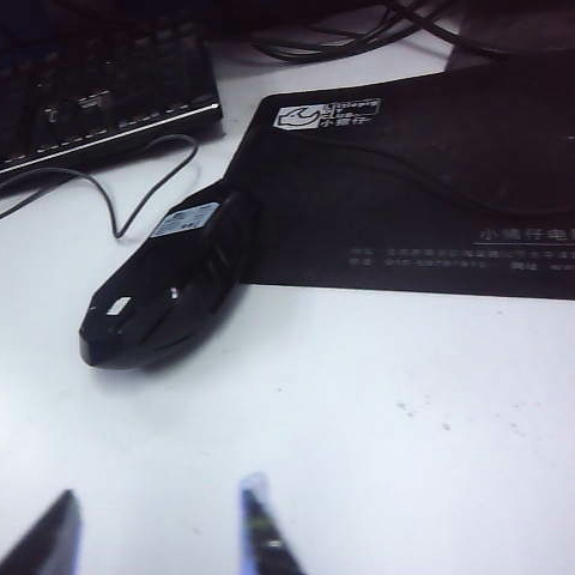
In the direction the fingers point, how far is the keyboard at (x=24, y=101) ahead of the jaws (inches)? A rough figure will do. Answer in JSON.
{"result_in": 16}

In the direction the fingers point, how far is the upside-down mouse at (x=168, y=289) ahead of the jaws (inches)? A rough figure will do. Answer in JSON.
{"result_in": 5}

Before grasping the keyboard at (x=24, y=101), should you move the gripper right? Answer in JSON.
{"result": false}

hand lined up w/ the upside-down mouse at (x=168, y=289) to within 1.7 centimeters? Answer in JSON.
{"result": false}

